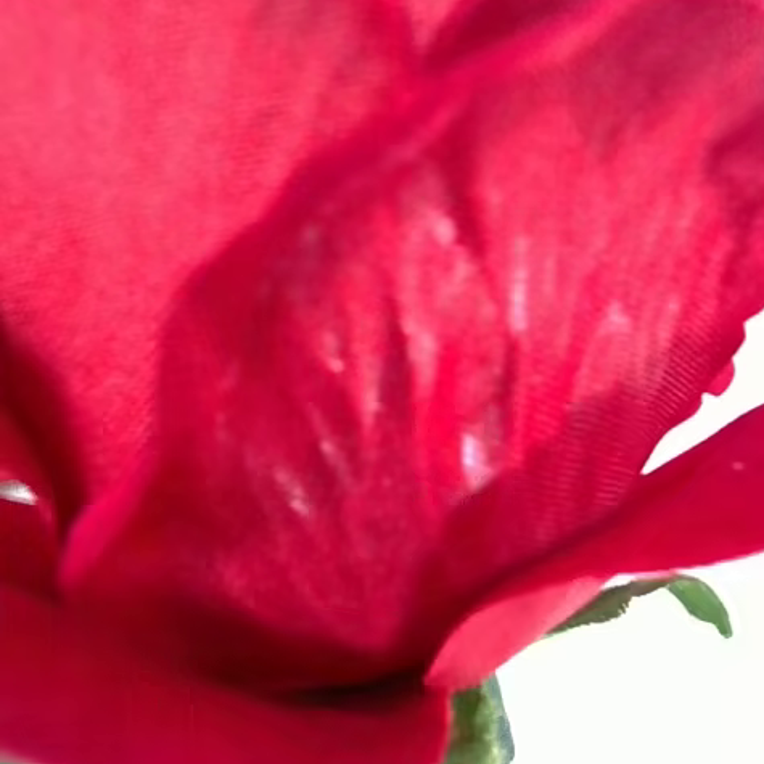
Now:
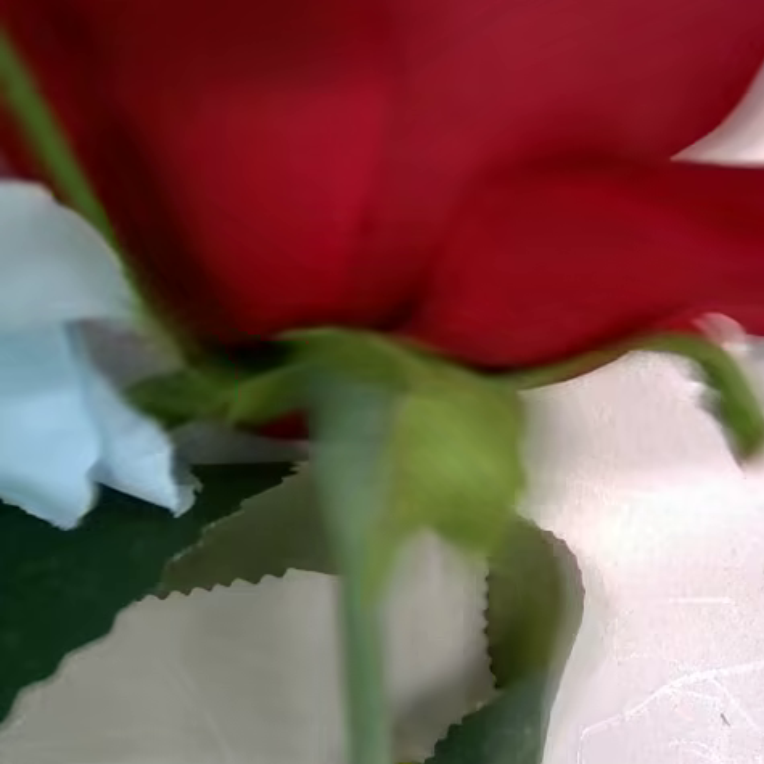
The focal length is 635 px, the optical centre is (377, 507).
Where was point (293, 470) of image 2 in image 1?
out of view
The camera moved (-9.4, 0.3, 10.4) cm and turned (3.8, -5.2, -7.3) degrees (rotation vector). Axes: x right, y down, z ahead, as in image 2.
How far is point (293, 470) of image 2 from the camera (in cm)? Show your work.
Match in image 1: out of view, so can't triangulate
Estimated depth ≈ 10.4 cm
